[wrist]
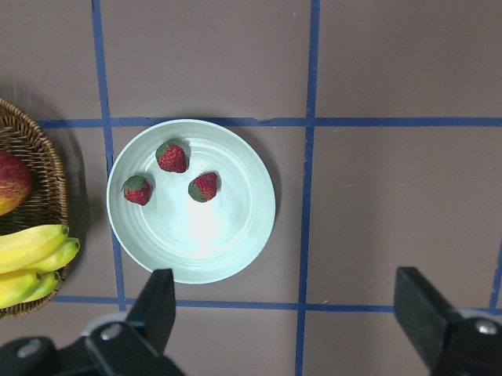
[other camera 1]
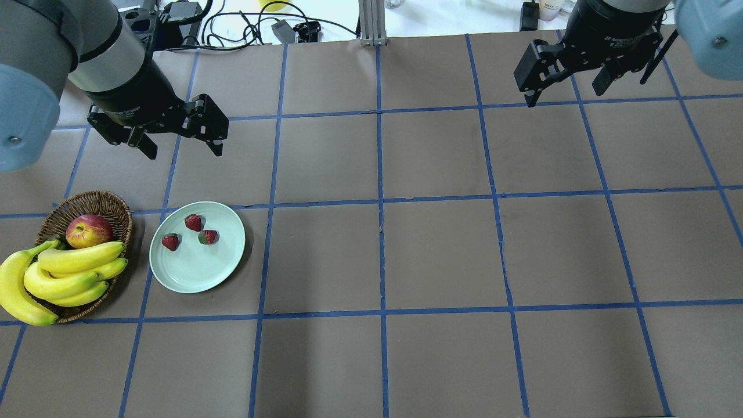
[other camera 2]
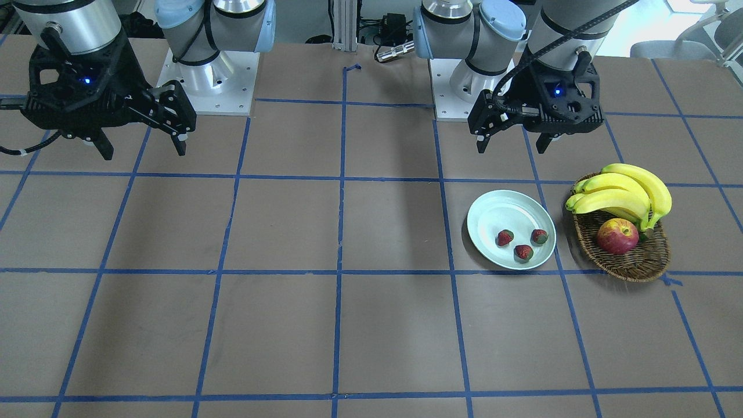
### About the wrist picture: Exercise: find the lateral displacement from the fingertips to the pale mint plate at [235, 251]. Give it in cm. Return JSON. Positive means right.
{"right_cm": -4.5}

